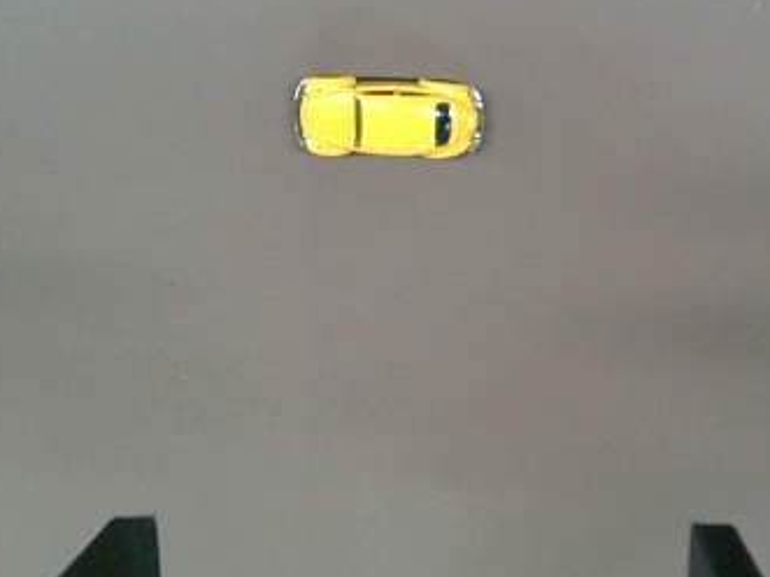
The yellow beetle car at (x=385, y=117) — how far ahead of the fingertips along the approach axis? 14.3 in
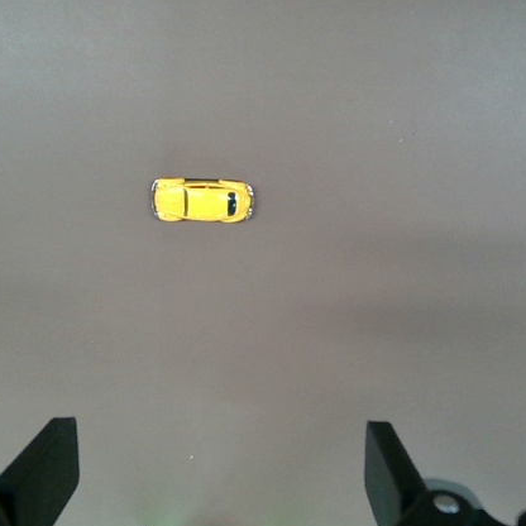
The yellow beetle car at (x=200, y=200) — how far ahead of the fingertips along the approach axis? 14.5 in
